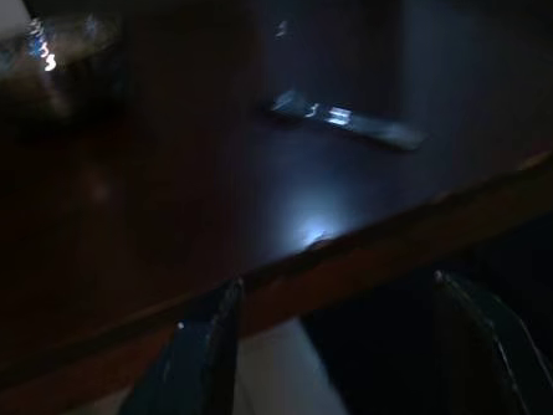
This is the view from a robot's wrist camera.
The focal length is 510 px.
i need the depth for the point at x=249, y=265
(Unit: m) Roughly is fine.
0.31 m.

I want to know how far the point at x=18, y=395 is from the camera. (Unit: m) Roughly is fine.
0.28 m.

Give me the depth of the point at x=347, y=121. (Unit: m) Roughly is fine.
0.43 m.

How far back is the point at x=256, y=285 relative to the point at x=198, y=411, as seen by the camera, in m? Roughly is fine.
0.24 m.

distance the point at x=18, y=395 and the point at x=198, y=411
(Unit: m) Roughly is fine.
0.26 m.

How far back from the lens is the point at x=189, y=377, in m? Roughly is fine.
0.08 m.

